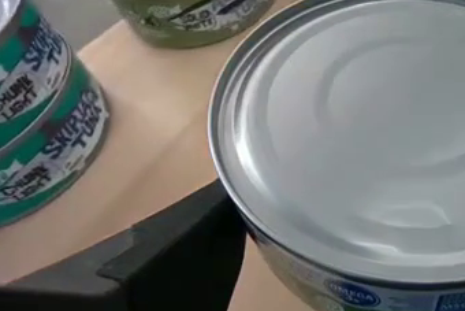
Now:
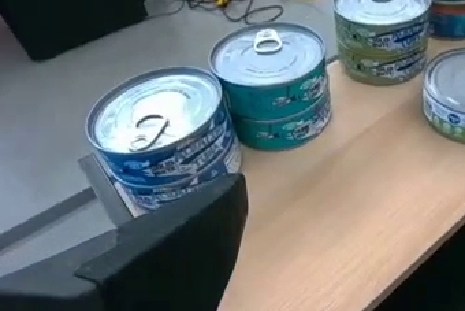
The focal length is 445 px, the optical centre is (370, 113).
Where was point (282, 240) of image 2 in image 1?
out of view
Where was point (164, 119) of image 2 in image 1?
out of view
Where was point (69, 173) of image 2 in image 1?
out of view
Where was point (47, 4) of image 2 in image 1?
out of view
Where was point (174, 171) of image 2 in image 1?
out of view
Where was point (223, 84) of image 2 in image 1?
out of view
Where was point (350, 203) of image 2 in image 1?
out of view
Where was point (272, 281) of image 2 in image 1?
out of view
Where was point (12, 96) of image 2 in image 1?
out of view
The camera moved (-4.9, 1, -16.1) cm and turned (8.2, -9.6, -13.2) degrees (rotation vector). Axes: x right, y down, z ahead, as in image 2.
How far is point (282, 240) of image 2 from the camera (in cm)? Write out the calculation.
Match in image 1: out of view, so can't triangulate
Estimated depth ≈ 28.7 cm
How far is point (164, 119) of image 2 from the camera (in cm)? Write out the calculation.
Match in image 1: out of view, so can't triangulate
Estimated depth ≈ 28.4 cm
